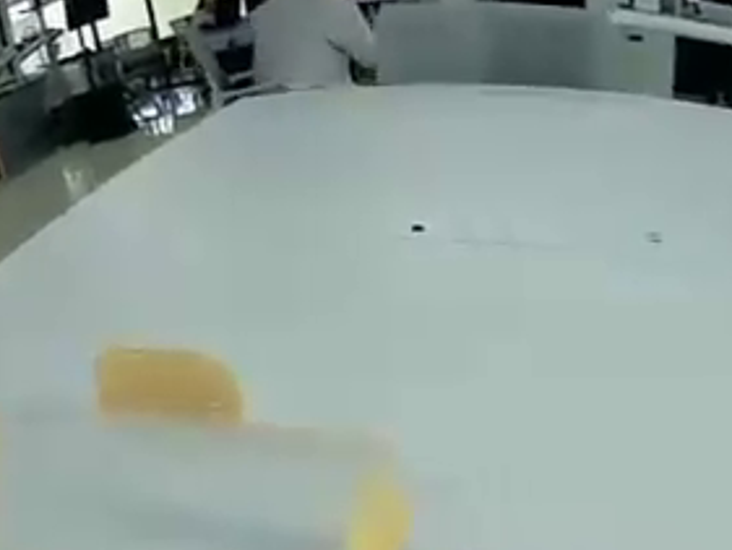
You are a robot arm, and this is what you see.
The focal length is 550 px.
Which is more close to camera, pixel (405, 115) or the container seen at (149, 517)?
container seen at (149, 517)
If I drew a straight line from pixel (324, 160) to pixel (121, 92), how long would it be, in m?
4.05
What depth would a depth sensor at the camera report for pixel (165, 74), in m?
4.39
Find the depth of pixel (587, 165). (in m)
0.56
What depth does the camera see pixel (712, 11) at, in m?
2.67
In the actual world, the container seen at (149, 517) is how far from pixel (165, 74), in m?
4.87
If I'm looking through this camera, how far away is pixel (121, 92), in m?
3.96
